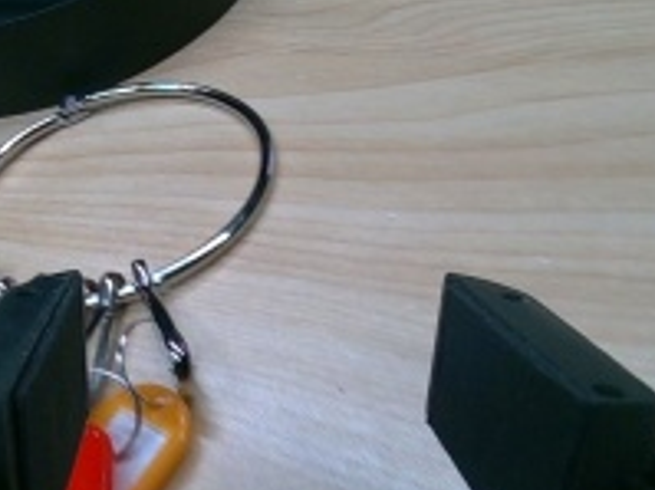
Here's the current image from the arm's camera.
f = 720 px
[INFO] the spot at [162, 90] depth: 21 cm
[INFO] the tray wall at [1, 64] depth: 20 cm
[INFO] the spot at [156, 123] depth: 21 cm
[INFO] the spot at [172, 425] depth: 13 cm
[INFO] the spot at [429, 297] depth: 15 cm
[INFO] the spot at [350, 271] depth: 16 cm
